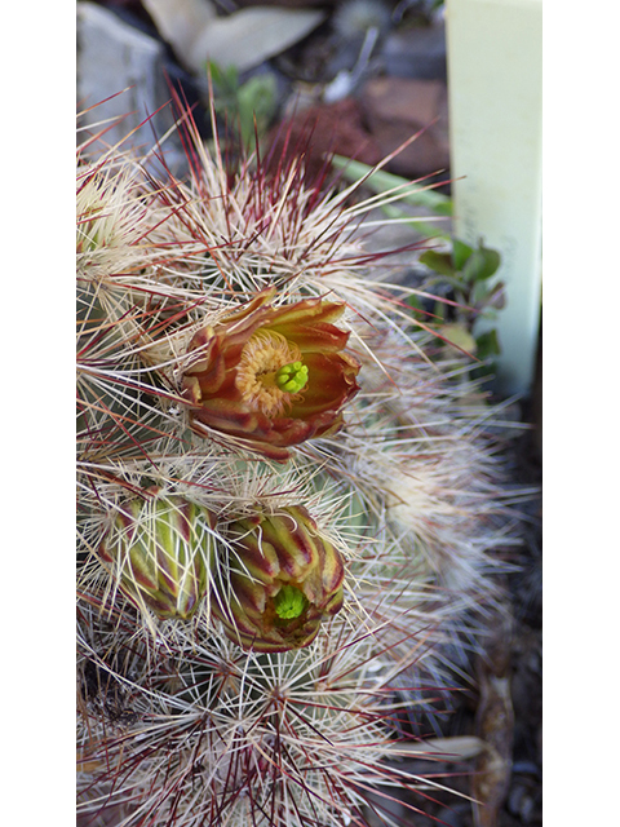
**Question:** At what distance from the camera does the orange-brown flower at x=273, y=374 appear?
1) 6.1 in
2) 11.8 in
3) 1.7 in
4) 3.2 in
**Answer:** 1) 6.1 in

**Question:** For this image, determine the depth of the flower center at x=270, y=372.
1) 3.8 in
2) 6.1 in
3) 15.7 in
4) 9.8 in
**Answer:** 2) 6.1 in

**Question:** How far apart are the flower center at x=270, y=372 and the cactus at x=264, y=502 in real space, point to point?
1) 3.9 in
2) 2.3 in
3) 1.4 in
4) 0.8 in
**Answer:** 4) 0.8 in

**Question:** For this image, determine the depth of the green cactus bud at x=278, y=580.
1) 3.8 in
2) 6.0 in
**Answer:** 2) 6.0 in

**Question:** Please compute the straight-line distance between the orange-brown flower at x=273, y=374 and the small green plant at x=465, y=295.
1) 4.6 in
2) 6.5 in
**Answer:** 1) 4.6 in

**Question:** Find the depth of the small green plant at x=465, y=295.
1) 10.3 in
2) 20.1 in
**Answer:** 1) 10.3 in

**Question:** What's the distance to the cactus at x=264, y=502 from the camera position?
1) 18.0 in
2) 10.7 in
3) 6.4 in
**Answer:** 3) 6.4 in

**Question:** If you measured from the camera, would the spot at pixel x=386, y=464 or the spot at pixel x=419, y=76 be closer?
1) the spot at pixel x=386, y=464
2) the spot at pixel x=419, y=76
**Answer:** 1) the spot at pixel x=386, y=464

